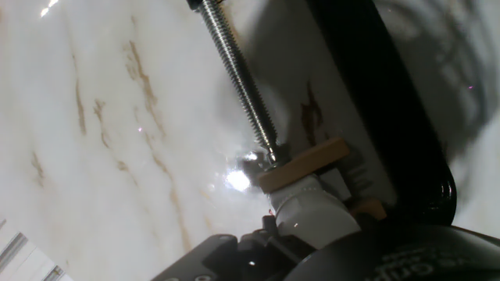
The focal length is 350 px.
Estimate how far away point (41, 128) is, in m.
0.316
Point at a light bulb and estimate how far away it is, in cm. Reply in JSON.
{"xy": [312, 215], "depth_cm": 19.3}
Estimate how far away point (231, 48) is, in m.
0.288
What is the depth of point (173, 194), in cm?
31.2
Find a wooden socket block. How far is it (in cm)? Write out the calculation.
Location: (303, 165)
Edges: (261, 186), (344, 143)
Size in the image = √((344 − 261)² + (186 − 143)²) = 93 px
Actual size ≈ 6.9 cm
Distance = focal length × actual size ÷ size in the image = 350 × 6.9 ÷ 93 = 26.0 cm
